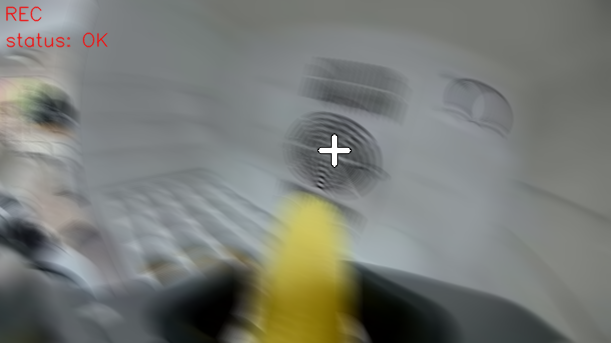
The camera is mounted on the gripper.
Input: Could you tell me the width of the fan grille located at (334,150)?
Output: 8.0 cm
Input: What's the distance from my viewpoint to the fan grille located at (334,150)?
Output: 16.8 cm
